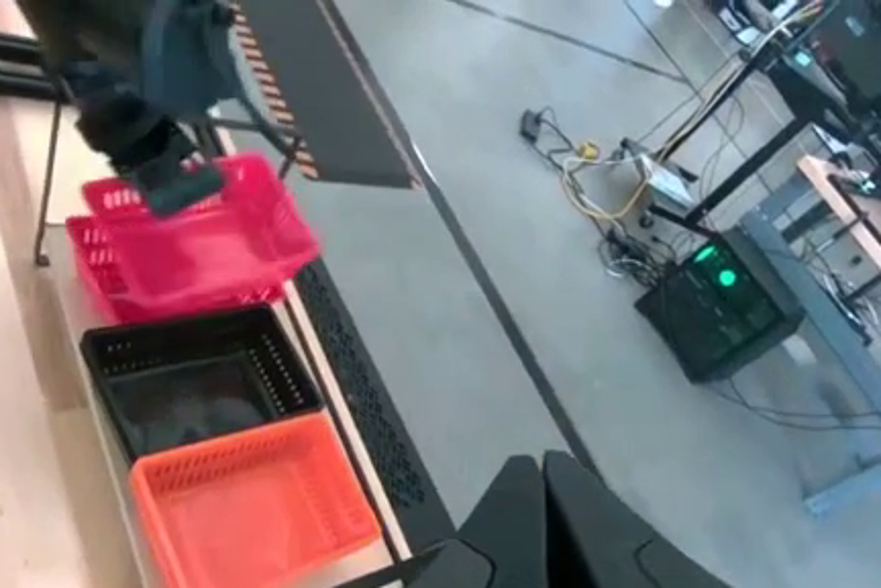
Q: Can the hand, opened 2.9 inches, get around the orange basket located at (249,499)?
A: No
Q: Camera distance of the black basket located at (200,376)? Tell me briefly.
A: Its depth is about 22.6 inches.
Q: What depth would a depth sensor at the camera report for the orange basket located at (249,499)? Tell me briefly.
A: Estimated at 20.8 inches.
